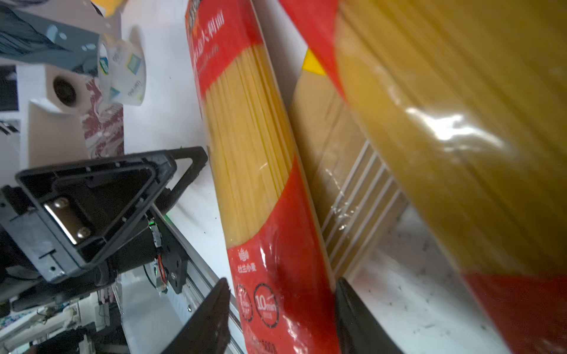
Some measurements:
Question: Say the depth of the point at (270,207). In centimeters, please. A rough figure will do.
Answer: 11cm

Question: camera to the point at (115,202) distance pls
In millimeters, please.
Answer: 139mm

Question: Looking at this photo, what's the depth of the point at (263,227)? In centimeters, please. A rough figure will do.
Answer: 11cm

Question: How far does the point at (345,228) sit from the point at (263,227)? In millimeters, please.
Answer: 46mm

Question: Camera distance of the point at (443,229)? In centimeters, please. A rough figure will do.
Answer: 7cm

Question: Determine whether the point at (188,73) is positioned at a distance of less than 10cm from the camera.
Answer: no

